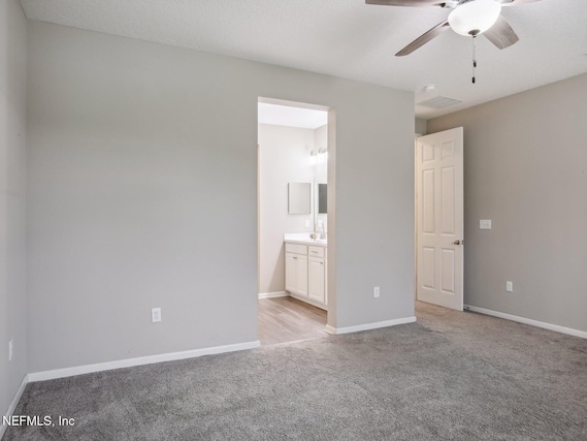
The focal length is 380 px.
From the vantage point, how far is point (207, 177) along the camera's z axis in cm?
325

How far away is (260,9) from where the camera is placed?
258cm

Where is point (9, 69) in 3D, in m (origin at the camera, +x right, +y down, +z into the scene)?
(-1.69, -0.90, 2.27)

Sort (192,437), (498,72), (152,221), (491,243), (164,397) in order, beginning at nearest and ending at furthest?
(192,437)
(164,397)
(152,221)
(498,72)
(491,243)

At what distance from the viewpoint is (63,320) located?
9.04ft

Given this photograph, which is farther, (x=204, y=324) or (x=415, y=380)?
(x=204, y=324)

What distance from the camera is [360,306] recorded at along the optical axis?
157 inches

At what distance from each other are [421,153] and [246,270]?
3.22 m

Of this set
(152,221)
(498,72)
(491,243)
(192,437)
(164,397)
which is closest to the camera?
(192,437)

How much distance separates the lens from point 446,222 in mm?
4927

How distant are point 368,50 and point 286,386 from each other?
8.92 feet

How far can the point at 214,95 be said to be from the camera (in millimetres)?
3279

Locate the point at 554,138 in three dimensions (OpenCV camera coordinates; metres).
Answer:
(2.72, -0.85, 4.00)

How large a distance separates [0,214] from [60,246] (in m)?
0.70

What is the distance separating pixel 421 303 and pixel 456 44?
10.8ft

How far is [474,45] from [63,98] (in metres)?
3.15

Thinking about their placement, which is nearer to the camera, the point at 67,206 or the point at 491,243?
the point at 67,206

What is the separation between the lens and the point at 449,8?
2566 millimetres

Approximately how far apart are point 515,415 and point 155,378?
2333 millimetres

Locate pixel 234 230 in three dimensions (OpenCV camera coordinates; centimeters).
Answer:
(-52, 9, 336)

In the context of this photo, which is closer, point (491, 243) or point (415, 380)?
point (415, 380)

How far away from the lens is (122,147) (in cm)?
295

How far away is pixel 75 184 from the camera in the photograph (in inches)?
110
